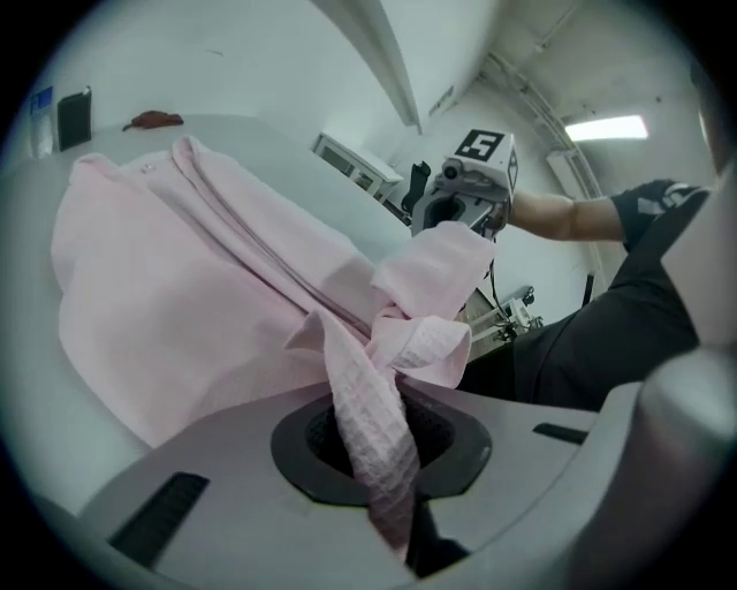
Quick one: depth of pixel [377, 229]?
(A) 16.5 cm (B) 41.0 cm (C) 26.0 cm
(B)
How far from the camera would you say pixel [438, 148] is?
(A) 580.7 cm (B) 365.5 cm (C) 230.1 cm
(C)
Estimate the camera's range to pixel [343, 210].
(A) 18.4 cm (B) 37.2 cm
(B)
